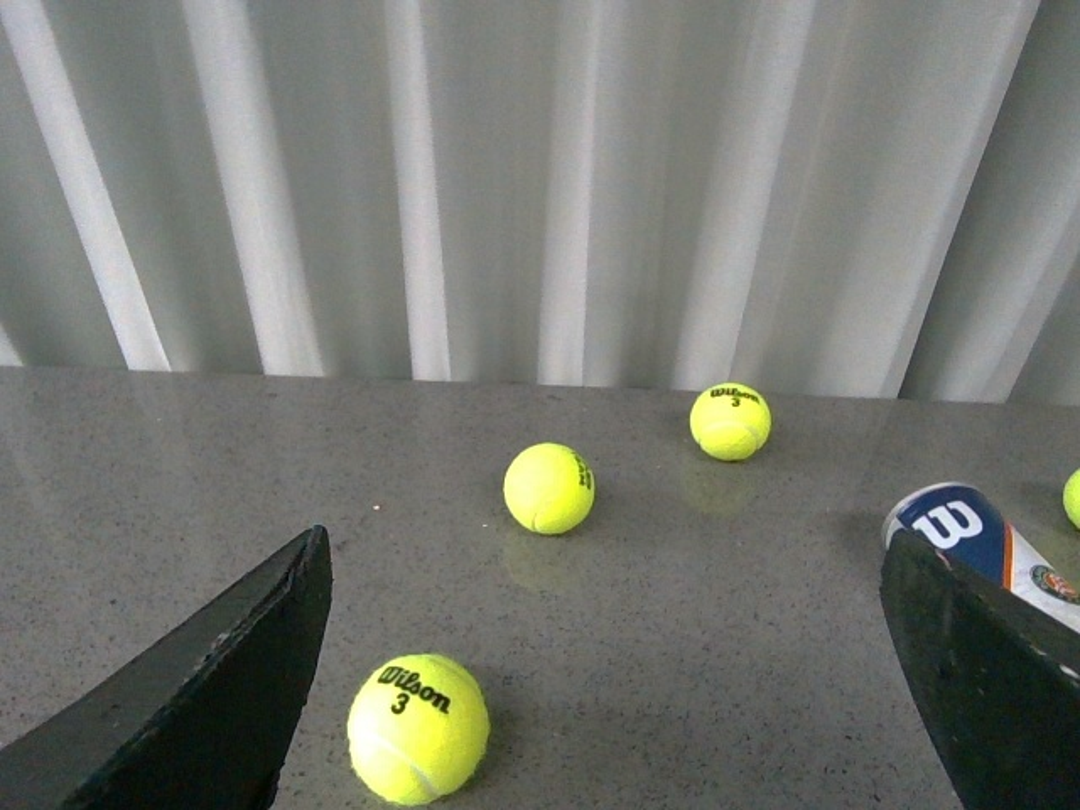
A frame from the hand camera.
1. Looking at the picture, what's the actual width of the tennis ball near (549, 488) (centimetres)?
That'd be about 6.6 cm.
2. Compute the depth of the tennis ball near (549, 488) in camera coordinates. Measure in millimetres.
Approximately 474 mm.
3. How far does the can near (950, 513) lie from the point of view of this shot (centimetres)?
It's roughly 39.9 cm from the lens.
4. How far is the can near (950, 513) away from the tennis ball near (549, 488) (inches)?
Roughly 9.9 in.
